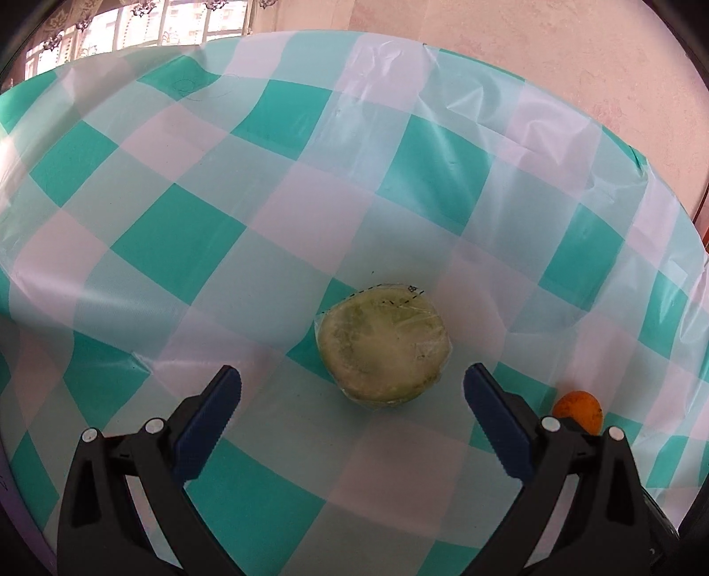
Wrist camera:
- Find the depth of the teal-and-white checked tablecloth @ (177, 239).
A. 12 centimeters
B. 3 centimeters
C. 6 centimeters
D. 1 centimeter
- A
- i need the depth for pixel (272, 282)
A. 29 centimeters
B. 7 centimeters
C. 14 centimeters
- C
- Checking: how far is pixel (434, 343) from my camera right now?
A. 3 centimeters
B. 6 centimeters
C. 1 centimeter
D. 12 centimeters
- D
- From the camera, how far is pixel (430, 311)?
A. 7 centimeters
B. 2 centimeters
C. 4 centimeters
D. 13 centimeters
- D
- Pixel (399, 371) — depth?
A. 8 centimeters
B. 6 centimeters
C. 4 centimeters
D. 12 centimeters
- D
